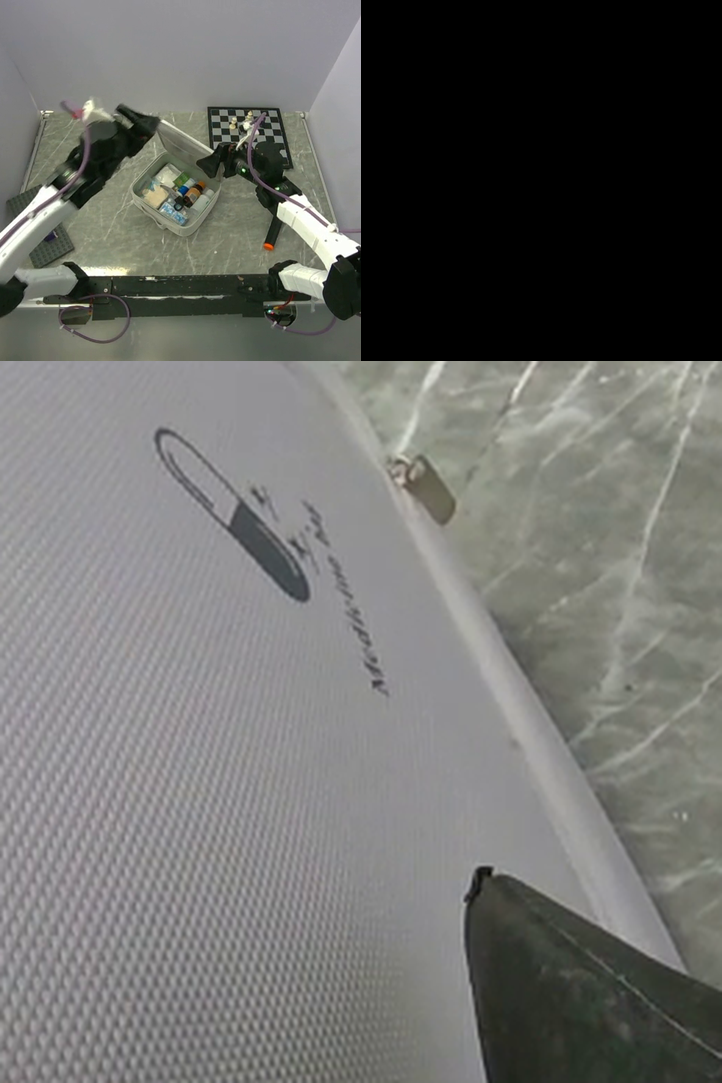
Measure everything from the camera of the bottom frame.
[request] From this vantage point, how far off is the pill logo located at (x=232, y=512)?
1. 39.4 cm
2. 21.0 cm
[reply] 2.
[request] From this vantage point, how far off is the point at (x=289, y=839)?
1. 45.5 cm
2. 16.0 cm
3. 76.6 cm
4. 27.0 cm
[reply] 2.
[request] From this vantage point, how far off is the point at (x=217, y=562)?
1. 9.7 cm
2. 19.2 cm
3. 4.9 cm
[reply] 2.
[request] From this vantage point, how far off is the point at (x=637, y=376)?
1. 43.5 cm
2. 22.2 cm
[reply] 1.
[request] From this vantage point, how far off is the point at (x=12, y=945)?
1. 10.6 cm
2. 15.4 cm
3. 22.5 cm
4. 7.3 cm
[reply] 1.
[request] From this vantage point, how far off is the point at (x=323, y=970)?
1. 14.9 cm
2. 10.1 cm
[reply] 1.
